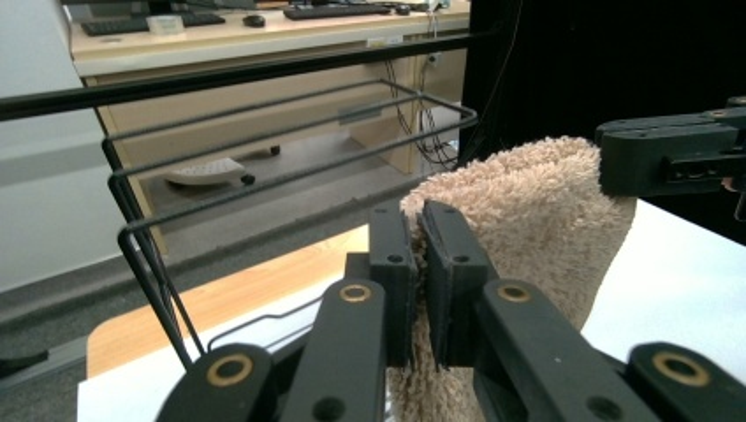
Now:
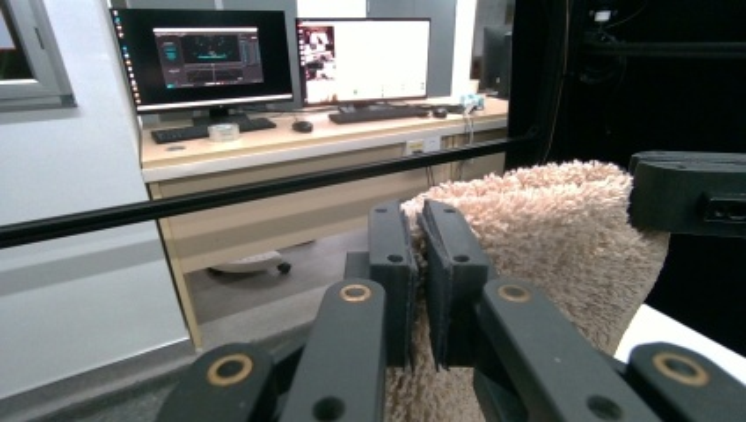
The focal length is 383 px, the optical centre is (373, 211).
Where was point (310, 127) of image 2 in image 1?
[263, 21]
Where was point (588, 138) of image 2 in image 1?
[552, 36]
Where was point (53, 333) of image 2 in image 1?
[4, 239]
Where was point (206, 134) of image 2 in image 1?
[146, 27]
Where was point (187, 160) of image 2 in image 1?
[125, 53]
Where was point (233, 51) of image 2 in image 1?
out of view
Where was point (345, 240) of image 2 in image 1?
[310, 152]
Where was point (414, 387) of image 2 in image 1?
moved
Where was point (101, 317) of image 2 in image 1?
[55, 223]
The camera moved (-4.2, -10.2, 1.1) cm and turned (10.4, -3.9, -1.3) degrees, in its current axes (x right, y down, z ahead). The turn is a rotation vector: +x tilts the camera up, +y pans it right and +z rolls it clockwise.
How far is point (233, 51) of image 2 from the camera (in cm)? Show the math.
Match in image 1: out of view, so can't triangulate
Depth by eye ≈ 146.7 cm
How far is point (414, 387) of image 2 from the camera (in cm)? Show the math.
Match in image 1: it moved, so can't triangulate
Depth by eye ≈ 10.0 cm
